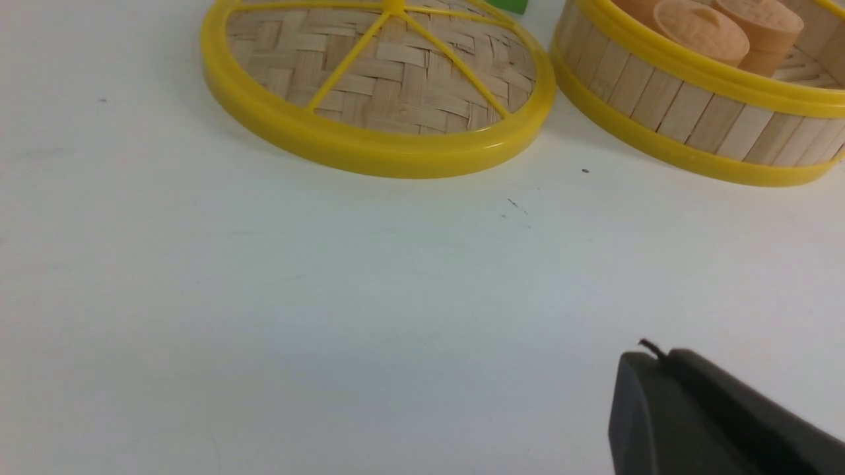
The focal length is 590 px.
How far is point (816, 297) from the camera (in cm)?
31.6
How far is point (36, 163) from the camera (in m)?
0.282
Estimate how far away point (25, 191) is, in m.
0.269
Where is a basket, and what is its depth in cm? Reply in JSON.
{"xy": [687, 112], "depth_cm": 35.8}
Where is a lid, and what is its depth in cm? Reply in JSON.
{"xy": [390, 80], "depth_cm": 33.6}
